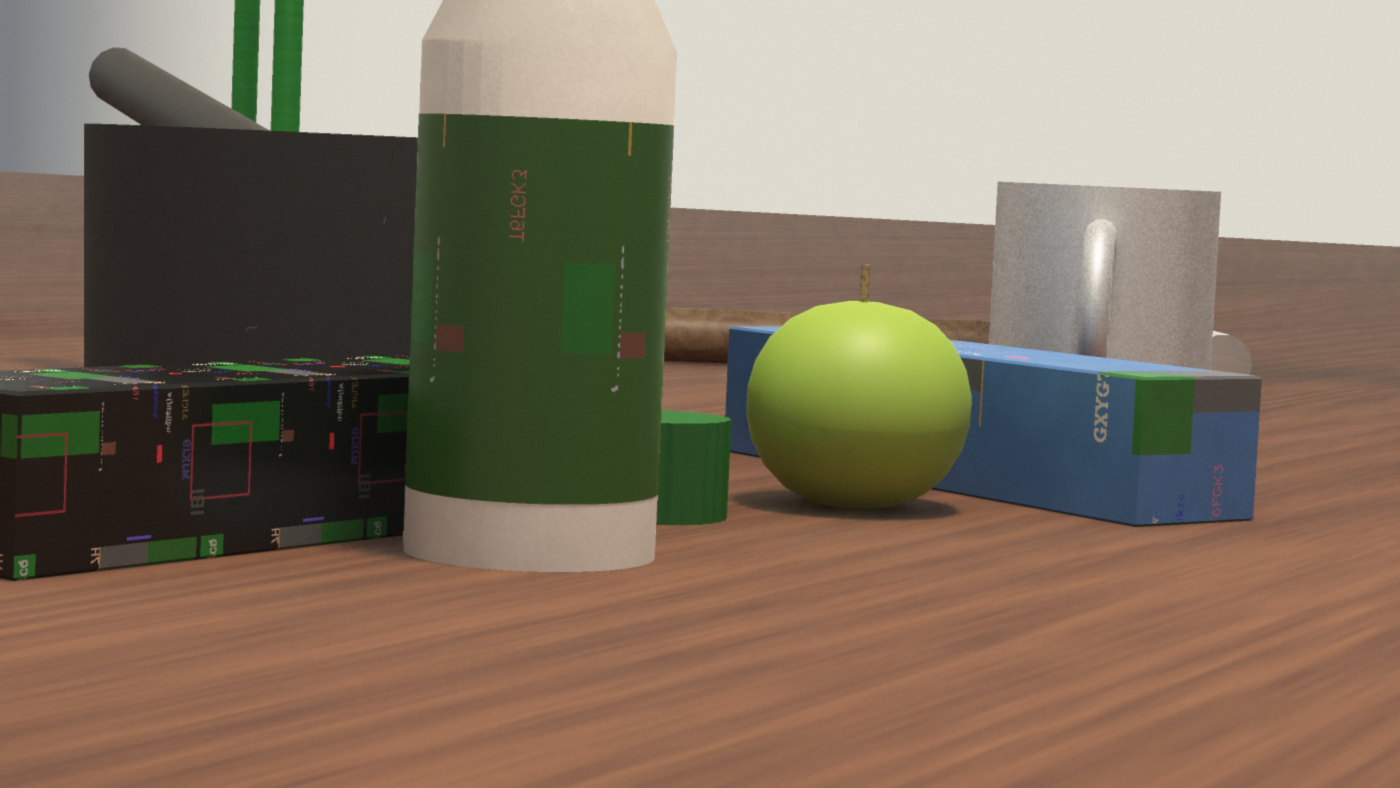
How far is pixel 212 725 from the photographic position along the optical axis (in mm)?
432

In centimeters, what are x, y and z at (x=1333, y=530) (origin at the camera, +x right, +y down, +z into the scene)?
(17.2, 3.7, 75.0)

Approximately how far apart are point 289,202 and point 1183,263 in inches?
12.10

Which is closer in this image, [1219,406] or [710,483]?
[710,483]

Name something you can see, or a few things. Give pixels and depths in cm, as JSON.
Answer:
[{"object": "box", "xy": [197, 460], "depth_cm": 60.0}]

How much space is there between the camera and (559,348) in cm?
60.4

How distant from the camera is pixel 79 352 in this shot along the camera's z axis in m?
1.176

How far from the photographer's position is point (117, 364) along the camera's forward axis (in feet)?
2.579

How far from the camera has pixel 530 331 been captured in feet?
1.980

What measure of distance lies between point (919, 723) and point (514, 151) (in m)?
0.194

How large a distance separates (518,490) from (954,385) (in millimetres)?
167

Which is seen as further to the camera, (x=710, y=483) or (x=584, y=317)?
(x=710, y=483)

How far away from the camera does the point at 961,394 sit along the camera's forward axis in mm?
734

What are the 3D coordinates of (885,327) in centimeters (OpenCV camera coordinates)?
(4.9, -1.8, 72.8)

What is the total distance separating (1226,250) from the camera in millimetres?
4254

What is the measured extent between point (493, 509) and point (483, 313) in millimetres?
43

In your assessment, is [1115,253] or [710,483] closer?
[710,483]

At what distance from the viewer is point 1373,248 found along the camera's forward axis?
4990 millimetres
